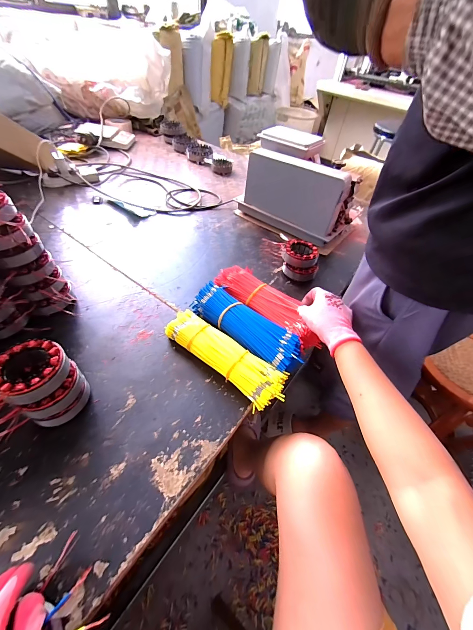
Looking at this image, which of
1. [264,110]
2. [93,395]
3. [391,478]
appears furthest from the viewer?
[264,110]

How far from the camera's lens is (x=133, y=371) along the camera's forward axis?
1.634ft

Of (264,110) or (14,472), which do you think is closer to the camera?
(14,472)

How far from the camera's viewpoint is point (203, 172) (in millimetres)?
1133

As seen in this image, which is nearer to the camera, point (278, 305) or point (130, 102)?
point (278, 305)

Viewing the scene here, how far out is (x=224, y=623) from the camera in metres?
0.657

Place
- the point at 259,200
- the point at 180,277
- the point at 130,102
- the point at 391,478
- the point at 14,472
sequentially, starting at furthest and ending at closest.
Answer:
1. the point at 130,102
2. the point at 259,200
3. the point at 180,277
4. the point at 14,472
5. the point at 391,478

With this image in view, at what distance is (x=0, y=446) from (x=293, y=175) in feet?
2.729

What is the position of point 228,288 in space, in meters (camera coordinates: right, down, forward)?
(-0.019, -0.061, 0.616)

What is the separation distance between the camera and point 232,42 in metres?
1.683

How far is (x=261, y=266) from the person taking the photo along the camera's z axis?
729mm

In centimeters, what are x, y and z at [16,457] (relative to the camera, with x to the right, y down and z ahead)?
(-31.6, 20.5, 39.4)

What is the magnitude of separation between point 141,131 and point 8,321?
1256 millimetres

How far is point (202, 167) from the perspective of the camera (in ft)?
3.806

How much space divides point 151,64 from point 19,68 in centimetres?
57.3

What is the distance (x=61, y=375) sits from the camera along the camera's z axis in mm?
387

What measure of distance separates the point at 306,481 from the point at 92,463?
30.6 cm

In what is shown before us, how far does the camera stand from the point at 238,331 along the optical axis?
0.529 metres

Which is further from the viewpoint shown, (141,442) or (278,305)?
(278,305)

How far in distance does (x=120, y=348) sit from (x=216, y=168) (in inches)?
35.21

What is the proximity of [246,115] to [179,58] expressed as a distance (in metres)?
0.722

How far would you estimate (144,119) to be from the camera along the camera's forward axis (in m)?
1.362

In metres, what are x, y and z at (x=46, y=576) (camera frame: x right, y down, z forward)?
(-0.219, 0.300, 0.315)
